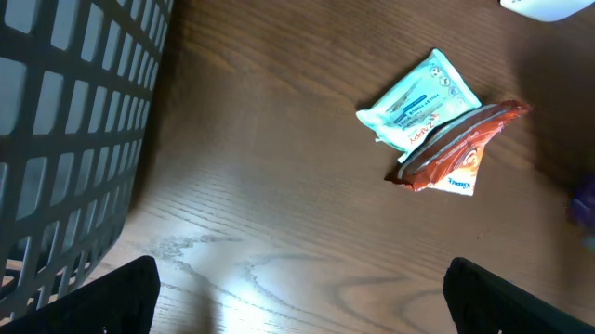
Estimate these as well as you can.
| claw tip to the teal packet @ column 419, row 97 distance | 30 cm |
